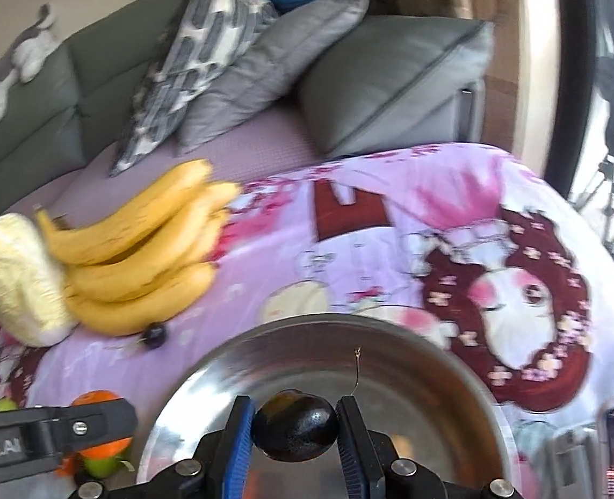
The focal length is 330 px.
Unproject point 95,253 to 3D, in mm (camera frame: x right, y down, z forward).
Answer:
(-191, -5, 257)

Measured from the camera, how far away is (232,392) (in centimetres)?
21.0

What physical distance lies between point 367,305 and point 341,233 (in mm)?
92

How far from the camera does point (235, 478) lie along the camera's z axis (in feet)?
0.223

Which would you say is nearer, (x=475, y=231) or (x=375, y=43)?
(x=475, y=231)

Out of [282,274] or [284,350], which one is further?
[282,274]

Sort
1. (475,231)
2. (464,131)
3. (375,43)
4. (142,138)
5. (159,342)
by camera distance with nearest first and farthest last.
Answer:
(159,342) < (475,231) < (375,43) < (464,131) < (142,138)

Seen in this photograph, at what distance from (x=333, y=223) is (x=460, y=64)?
0.973ft

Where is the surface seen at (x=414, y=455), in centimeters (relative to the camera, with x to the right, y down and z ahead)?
(6.8, 12.1, 16.3)

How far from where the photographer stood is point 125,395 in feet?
0.758

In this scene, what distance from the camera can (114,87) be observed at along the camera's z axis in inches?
33.72

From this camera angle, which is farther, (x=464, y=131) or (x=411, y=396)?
(x=464, y=131)

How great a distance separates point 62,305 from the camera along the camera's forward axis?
0.277 meters

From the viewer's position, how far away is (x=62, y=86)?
2.742 ft

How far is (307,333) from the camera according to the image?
0.704 ft

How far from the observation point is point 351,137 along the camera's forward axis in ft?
1.384

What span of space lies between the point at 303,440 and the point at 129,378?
0.222 metres

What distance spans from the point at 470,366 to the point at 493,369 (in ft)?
0.059

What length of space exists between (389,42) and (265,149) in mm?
246

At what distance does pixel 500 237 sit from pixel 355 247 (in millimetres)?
138

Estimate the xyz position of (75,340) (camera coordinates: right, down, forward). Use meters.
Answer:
(-0.255, 0.087, 0.288)

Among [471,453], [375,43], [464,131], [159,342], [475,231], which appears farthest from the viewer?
[464,131]

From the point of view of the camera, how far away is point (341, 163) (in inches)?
16.61
